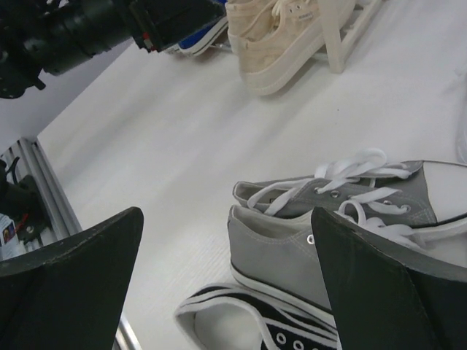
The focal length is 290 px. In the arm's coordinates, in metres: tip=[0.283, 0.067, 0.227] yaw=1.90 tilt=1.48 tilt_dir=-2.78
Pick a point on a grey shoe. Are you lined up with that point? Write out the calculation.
Grey shoe: at (420, 193)
Where the gripper would land if lowered vertically: (291, 285)
Error right in the image: about 0.131 m
Error up in the image: about 0.069 m
Image right, in the arm's axes = (cos(yaw), sin(yaw)) = (cos(1.90), sin(1.90)) = (-0.323, 0.946)
Image up, in the arm's axes = (-sin(yaw), cos(yaw)) = (-0.946, -0.323)
Move = error right * image right + error up * image up = 0.131 * (-0.323, 0.946) + 0.069 * (-0.946, -0.323) = (-0.108, 0.102) m
Goal = tip + move = (0.283, 0.067) + (-0.108, 0.102) = (0.175, 0.169) m
Distance to move = sqrt((-0.108)^2 + 0.102^2) = 0.149 m
Lined up (within 0.02 m)? 0.149 >= 0.02, so no
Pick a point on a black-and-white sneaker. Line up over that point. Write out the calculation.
Black-and-white sneaker: at (224, 316)
Where the gripper would land if lowered vertically: (291, 285)
Error right in the image: about -0.079 m
Error up in the image: about -0.020 m
Image right, in the arm's axes = (cos(yaw), sin(yaw)) = (cos(1.90), sin(1.90)) = (-0.323, 0.946)
Image up, in the arm's axes = (-sin(yaw), cos(yaw)) = (-0.946, -0.323)
Move = error right * image right + error up * image up = -0.079 * (-0.323, 0.946) + (-0.020) * (-0.946, -0.323) = (0.044, -0.068) m
Goal = tip + move = (0.283, 0.067) + (0.044, -0.068) = (0.327, -0.001) m
Distance to move = sqrt(0.044^2 + (-0.068)^2) = 0.081 m
Lined up already (within 0.02 m)? 0.081 >= 0.02, so no
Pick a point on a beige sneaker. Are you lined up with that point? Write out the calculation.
Beige sneaker: at (282, 38)
Where the gripper would land if lowered vertically: (291, 285)
Error right in the image: about 0.036 m, after correcting for the viewing angle (in raw pixels, the point is left of the landing spot)
Error up in the image: about 0.352 m
Image right, in the arm's axes = (cos(yaw), sin(yaw)) = (cos(1.90), sin(1.90)) = (-0.323, 0.946)
Image up, in the arm's axes = (-sin(yaw), cos(yaw)) = (-0.946, -0.323)
Move = error right * image right + error up * image up = 0.036 * (-0.323, 0.946) + 0.352 * (-0.946, -0.323) = (-0.345, -0.080) m
Goal = tip + move = (0.283, 0.067) + (-0.345, -0.080) = (-0.062, -0.013) m
Distance to move = sqrt((-0.345)^2 + (-0.080)^2) = 0.354 m
Lined up (within 0.02 m)? 0.354 >= 0.02, so no
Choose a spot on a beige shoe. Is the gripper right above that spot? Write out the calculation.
Beige shoe: at (242, 11)
Where the gripper would land if lowered vertically: (291, 285)
Error right in the image: about -0.016 m
Error up in the image: about 0.411 m
Image right, in the arm's axes = (cos(yaw), sin(yaw)) = (cos(1.90), sin(1.90)) = (-0.323, 0.946)
Image up, in the arm's axes = (-sin(yaw), cos(yaw)) = (-0.946, -0.323)
Move = error right * image right + error up * image up = -0.016 * (-0.323, 0.946) + 0.411 * (-0.946, -0.323) = (-0.384, -0.148) m
Goal = tip + move = (0.283, 0.067) + (-0.384, -0.148) = (-0.101, -0.081) m
Distance to move = sqrt((-0.384)^2 + (-0.148)^2) = 0.412 m
Lined up (within 0.02 m)? 0.412 >= 0.02, so no
